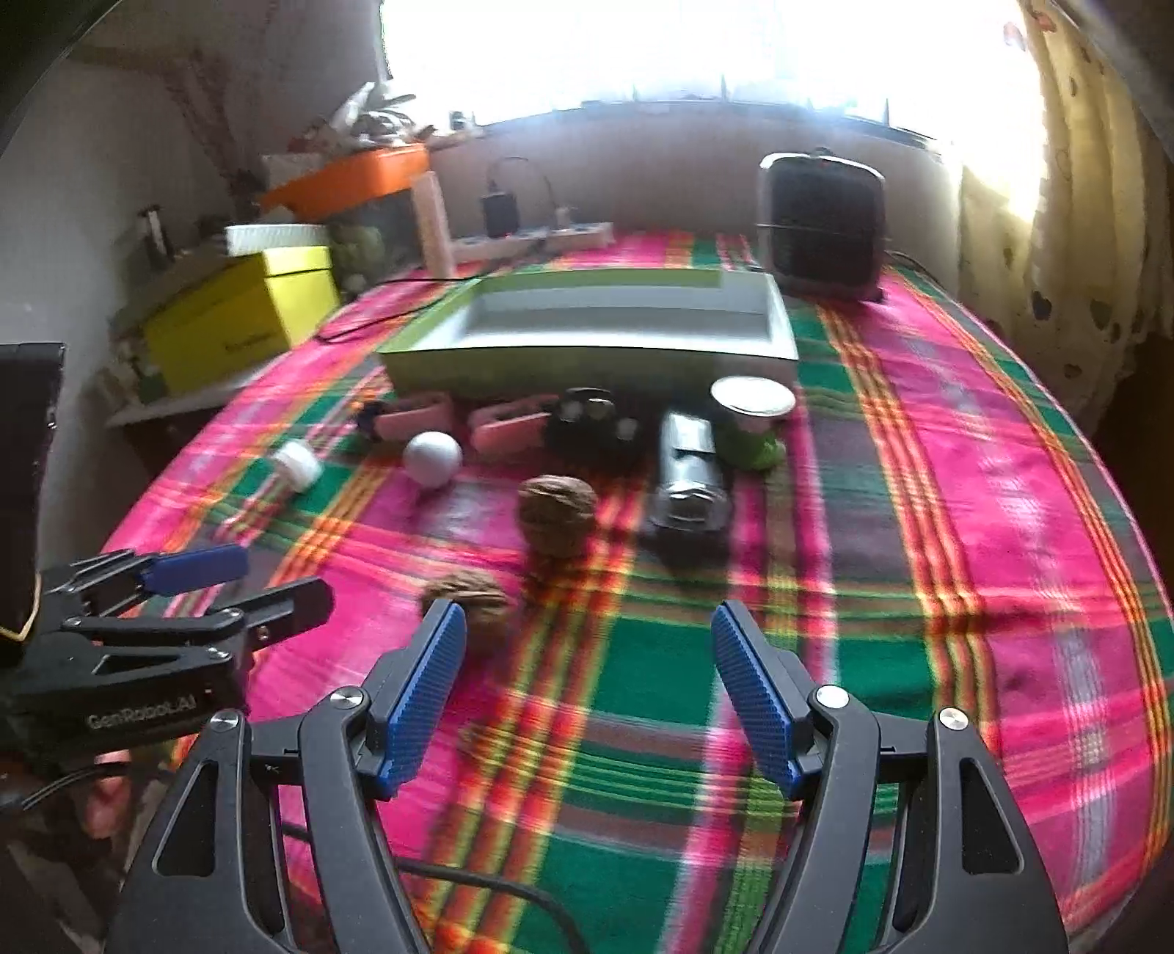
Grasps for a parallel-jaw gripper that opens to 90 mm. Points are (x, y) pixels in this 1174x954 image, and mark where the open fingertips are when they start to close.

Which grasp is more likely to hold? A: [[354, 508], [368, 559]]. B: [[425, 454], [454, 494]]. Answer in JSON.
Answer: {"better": "B", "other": "misses"}

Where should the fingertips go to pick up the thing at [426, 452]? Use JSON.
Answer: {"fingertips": [[401, 459], [486, 481]]}

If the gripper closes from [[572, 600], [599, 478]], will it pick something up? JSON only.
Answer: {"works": true}

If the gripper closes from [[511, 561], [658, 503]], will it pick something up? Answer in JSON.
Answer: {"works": false, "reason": "blocked"}

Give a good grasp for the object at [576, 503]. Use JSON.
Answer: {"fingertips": [[481, 526], [640, 517]]}

